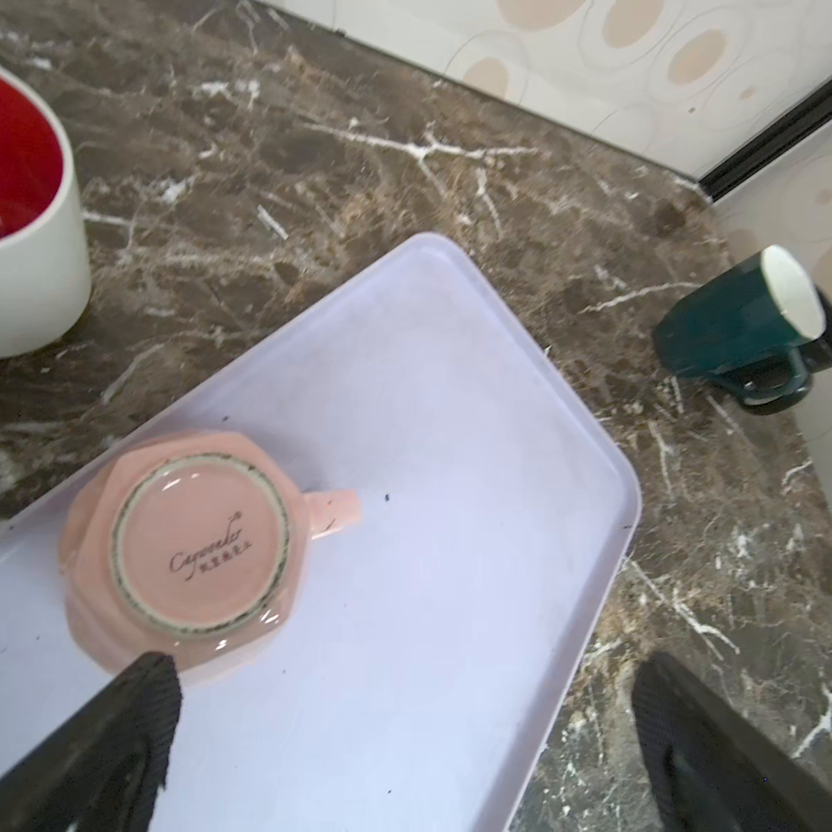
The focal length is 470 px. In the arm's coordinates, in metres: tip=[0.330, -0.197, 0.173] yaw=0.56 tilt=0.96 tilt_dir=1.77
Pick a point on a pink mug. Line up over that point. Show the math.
Pink mug: pixel (184, 548)
Where the gripper would land: (249, 655)
Gap right in the picture ≈ -0.042 m
Gap up in the picture ≈ 0.030 m
Picture right, in the arm's axes = (cos(yaw), sin(yaw)) = (cos(0.56), sin(0.56)) = (0.847, 0.531)
Picture up, in the arm's axes = (-sin(yaw), cos(yaw)) = (-0.531, 0.847)
Move = gap right × picture right + gap up × picture up = -0.042 × (0.847, 0.531) + 0.030 × (-0.531, 0.847) = (-0.052, 0.003) m
Target = tip + move = (0.330, -0.197) + (-0.052, 0.003) = (0.278, -0.194) m
Distance to move = √((-0.052)² + 0.003²) = 0.052 m
Lined up already (within 0.02 m)? 0.052 ≥ 0.02, so no
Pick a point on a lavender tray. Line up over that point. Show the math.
Lavender tray: pixel (429, 575)
Where the gripper would land: (249, 655)
Gap right in the picture ≈ 0.101 m
Gap up in the picture ≈ 0.038 m
Picture right, in the arm's axes = (cos(yaw), sin(yaw)) = (cos(0.56), sin(0.56)) = (0.847, 0.531)
Picture up, in the arm's axes = (-sin(yaw), cos(yaw)) = (-0.531, 0.847)
Move = gap right × picture right + gap up × picture up = 0.101 × (0.847, 0.531) + 0.038 × (-0.531, 0.847) = (0.065, 0.086) m
Target = tip + move = (0.330, -0.197) + (0.065, 0.086) = (0.395, -0.111) m
Distance to move = √(0.065² + 0.086²) = 0.108 m
Lined up already (within 0.02 m)? 0.108 ≥ 0.02, so no
